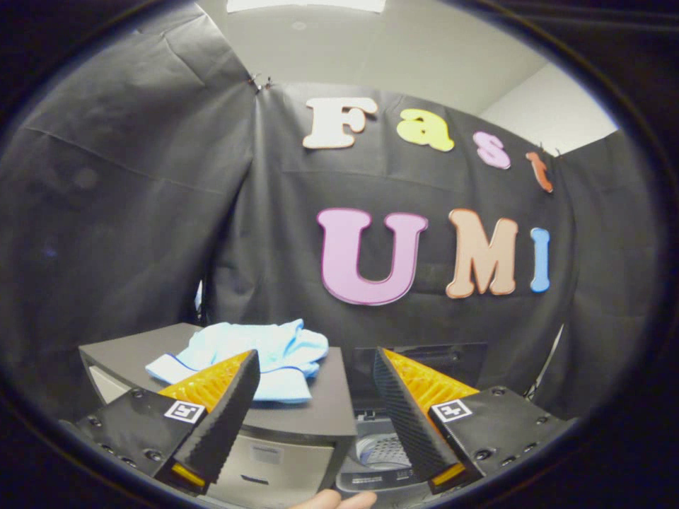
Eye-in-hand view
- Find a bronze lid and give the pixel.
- I can't find the bronze lid in this picture.
- Tell me how far it is between the dark cabinet seen at (x=318, y=410) and the surface at (x=328, y=423).
- Roughly 2.7 cm.
- Estimate the distance that separates the surface at (x=196, y=268) and the surface at (x=491, y=184).
- Roughly 102.3 cm.
- Estimate the camera's range to the surface at (x=411, y=121).
- Roughly 72.8 cm.
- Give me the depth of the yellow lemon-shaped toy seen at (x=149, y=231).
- I don't see a yellow lemon-shaped toy.
